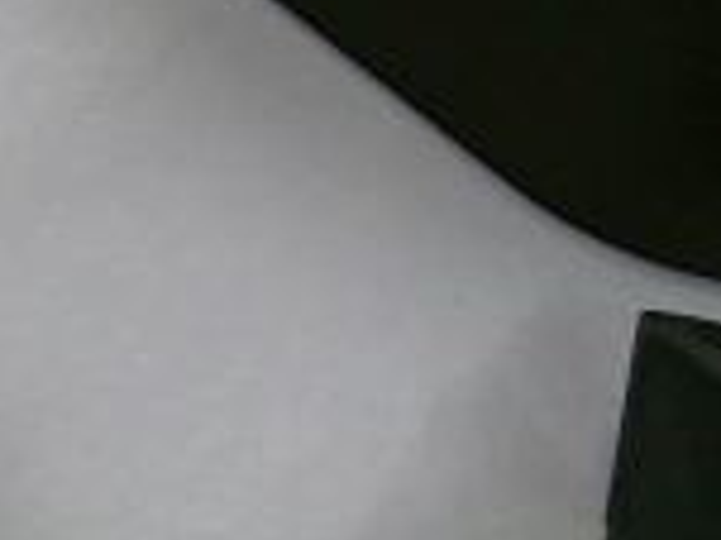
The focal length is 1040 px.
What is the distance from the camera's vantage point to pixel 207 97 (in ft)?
0.423

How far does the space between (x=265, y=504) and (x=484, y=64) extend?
0.053 m

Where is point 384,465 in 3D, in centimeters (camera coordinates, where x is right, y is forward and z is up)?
(0.2, 10.8, -2.0)

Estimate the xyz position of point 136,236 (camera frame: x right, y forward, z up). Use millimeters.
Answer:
(-26, 116, 4)

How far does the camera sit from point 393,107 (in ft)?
0.436

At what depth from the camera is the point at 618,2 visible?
4.09 inches

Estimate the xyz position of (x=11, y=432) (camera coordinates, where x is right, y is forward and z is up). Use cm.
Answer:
(-3.6, 10.2, -1.7)

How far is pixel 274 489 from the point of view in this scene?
105 mm

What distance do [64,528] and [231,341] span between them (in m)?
0.027

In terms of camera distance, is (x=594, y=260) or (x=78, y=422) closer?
(x=78, y=422)

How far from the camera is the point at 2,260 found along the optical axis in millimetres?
111

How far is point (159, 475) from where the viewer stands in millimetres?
103

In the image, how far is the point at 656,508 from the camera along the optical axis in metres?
0.093

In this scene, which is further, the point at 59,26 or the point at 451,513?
the point at 59,26

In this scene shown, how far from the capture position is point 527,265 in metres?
0.125

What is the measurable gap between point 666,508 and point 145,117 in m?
0.072

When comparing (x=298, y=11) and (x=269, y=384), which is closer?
(x=269, y=384)

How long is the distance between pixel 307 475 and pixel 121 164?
0.043 metres

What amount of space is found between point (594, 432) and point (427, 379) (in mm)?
18

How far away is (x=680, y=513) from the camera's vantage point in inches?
3.51
